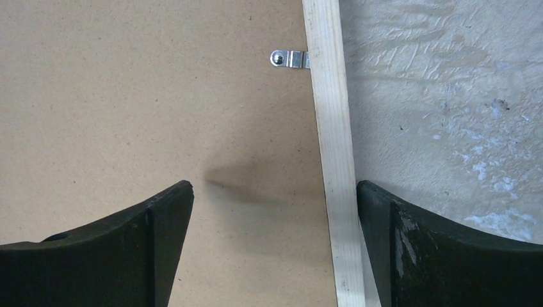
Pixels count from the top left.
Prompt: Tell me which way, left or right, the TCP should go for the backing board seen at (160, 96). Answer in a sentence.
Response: The side of the gripper that the backing board seen at (160, 96) is on is the left.

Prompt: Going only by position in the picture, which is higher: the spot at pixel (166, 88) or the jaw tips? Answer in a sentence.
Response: The spot at pixel (166, 88) is higher in the picture.

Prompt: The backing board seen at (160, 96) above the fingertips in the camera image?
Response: Yes.

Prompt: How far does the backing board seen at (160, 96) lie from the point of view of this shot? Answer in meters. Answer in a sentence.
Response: The z-distance from the camera to the backing board seen at (160, 96) is 0.165 m.

